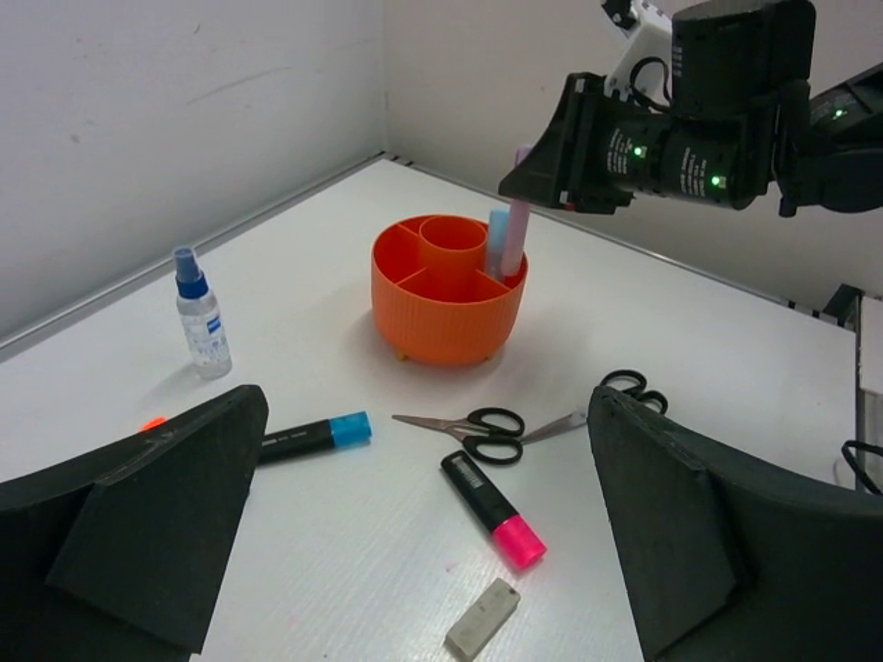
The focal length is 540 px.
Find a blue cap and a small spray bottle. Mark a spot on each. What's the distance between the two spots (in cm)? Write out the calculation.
Blue cap: at (351, 430), depth ≈ 44.3 cm
Small spray bottle: at (197, 302), depth ≈ 43.5 cm
Gap across the image ≈ 16.2 cm
Depth gap = 44.3 - 43.5 = 0.8 cm
Distance = √(gap across the image² + depth gap²) = √(16.2² + 0.8²) = 16.2 cm
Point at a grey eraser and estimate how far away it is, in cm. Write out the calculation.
Pixel: (491, 610)
Opposite edges: (469, 610), (496, 632)
Span in pixels = √((496 - 469)² + (632 - 610)²) = 35 px
True span ≈ 2.1 cm
Depth = focal length × true span / span in pixels = 540 × 2.1 / 35 = 32.4 cm
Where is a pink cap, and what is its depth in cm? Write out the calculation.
Pixel: (516, 538)
Opposite edges: (503, 524), (534, 562)
Span in pixels = √((534 - 503)² + (562 - 524)²) = 49 px
True span ≈ 3.4 cm
Depth = focal length × true span / span in pixels = 540 × 3.4 / 49 = 37.5 cm
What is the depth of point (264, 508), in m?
0.401
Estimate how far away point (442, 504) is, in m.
0.418
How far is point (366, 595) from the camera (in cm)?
36.1
